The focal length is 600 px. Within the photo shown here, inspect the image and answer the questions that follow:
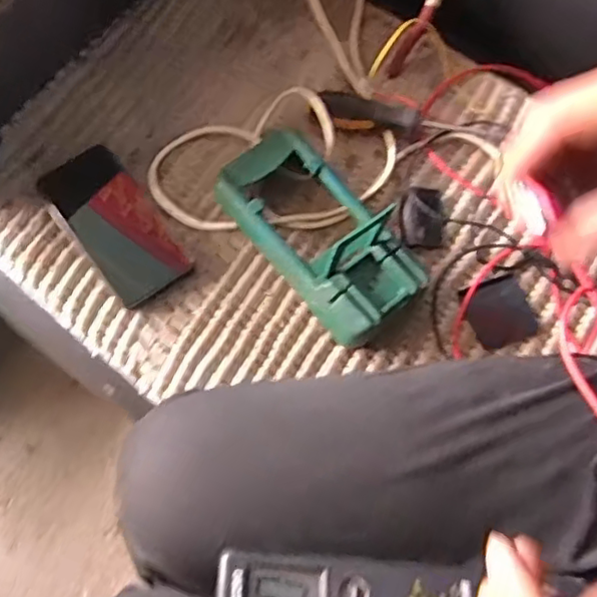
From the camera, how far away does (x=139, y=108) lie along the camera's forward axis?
1.983 ft

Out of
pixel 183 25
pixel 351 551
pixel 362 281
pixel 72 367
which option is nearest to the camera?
pixel 351 551

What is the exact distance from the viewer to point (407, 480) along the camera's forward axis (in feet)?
1.123

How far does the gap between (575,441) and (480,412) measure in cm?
5.3

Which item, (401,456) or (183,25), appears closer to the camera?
(401,456)

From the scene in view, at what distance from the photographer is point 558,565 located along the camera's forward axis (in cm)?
34.1

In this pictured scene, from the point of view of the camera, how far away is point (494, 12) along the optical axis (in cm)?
62.6

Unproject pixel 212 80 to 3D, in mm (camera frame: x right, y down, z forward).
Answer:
(-92, -232, 625)

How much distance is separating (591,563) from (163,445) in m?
0.242

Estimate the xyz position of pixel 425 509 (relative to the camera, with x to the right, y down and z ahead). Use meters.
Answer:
(0.068, 0.116, 0.341)

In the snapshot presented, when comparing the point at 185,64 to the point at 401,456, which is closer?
the point at 401,456

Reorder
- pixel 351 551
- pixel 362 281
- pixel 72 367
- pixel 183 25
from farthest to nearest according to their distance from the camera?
1. pixel 183 25
2. pixel 72 367
3. pixel 362 281
4. pixel 351 551

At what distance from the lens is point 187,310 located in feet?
1.760

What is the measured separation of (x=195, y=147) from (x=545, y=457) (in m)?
0.422

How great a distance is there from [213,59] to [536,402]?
47.2 centimetres

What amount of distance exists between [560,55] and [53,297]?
22.54 inches

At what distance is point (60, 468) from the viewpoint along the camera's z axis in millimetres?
840

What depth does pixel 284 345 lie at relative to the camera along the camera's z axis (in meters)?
0.541

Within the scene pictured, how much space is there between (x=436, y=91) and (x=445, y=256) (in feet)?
0.632

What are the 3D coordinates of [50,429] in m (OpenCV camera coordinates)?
(-0.366, 0.192, 0.853)

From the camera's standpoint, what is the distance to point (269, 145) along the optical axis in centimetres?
54.6

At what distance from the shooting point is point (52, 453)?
0.846 metres

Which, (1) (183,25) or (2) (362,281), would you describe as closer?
(2) (362,281)
